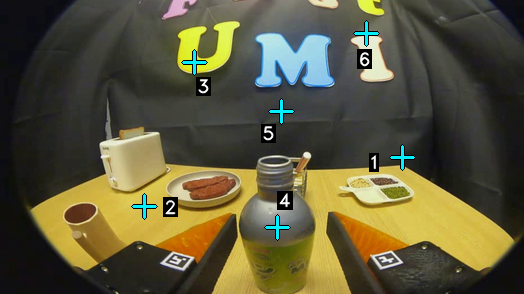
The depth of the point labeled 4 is 4 in.
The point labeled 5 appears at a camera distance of 29 in.
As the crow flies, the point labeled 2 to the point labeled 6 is 45 in.
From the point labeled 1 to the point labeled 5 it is 22 in.
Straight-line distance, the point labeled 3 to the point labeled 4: 35 in.
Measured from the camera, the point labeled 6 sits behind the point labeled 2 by 10 in.
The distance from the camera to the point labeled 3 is 29 in.
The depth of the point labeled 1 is 24 in.
